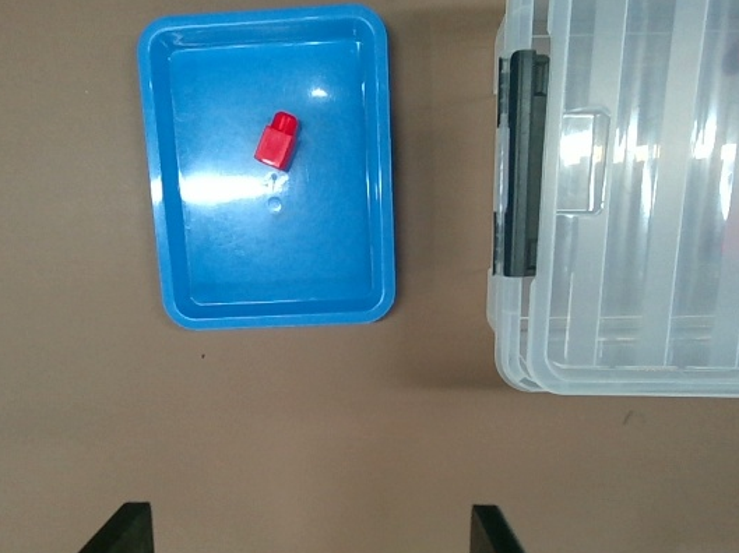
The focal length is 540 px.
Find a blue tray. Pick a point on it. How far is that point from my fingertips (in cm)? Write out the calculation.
Where the fingertips would meet: pixel (311, 537), depth ≈ 16.4 cm
Blue tray: pixel (264, 246), depth ≈ 62.8 cm
Forward = object depth − fingertip depth = 62.8 − 16.4 = 46.4 cm
Right of the fingertips ≈ -8.3 cm
Down from the fingertips ≈ -16.2 cm
Total distance = √(forward² + right² + down²) = √(46.4² + (-8.3)² + (-16.2)²) = 49.8 cm
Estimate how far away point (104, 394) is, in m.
0.671
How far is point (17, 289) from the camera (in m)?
0.648
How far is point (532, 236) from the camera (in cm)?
45.1
